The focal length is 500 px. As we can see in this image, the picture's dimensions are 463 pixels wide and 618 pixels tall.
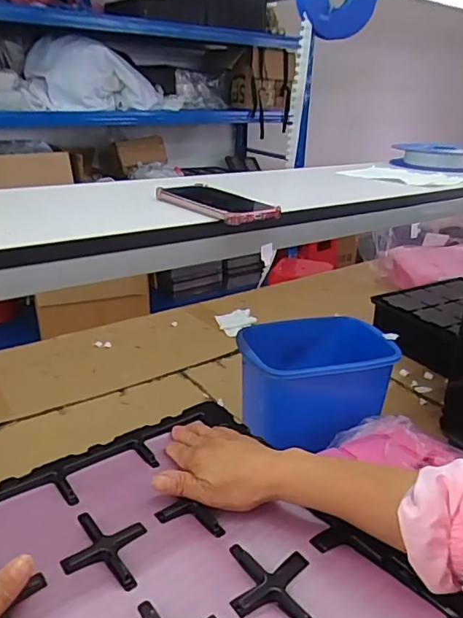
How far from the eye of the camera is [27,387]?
1.125m

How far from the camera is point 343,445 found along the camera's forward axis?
0.743 metres

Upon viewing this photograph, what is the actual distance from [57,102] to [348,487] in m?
2.232

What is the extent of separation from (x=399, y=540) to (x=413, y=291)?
3.640ft

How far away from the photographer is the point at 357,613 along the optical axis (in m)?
0.347

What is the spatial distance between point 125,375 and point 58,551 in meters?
0.765

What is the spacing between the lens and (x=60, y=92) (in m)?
2.197

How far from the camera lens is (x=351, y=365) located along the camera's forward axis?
768 millimetres

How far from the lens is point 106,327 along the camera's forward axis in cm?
139.3

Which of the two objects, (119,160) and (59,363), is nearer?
(59,363)

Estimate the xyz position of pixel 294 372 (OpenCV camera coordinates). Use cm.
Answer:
(9.3, 9.4, 74.5)

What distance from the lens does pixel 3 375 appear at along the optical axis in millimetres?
1151

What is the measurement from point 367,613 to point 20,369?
101.1 cm

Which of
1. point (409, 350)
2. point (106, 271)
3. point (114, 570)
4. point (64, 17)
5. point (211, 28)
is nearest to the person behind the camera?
point (114, 570)

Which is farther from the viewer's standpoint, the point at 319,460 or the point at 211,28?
the point at 211,28

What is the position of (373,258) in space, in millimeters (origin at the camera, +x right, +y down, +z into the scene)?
(542, -192, 1908)

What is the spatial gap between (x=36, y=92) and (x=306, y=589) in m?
2.298

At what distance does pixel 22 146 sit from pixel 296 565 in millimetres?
2420

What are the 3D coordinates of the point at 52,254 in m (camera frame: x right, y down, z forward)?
(-0.169, -0.052, 0.477)

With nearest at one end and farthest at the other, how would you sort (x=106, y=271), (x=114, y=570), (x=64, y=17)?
(x=114, y=570) < (x=106, y=271) < (x=64, y=17)

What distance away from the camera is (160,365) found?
1203 millimetres

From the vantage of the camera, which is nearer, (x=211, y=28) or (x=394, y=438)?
(x=394, y=438)

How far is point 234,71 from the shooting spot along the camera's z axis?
8.478 feet
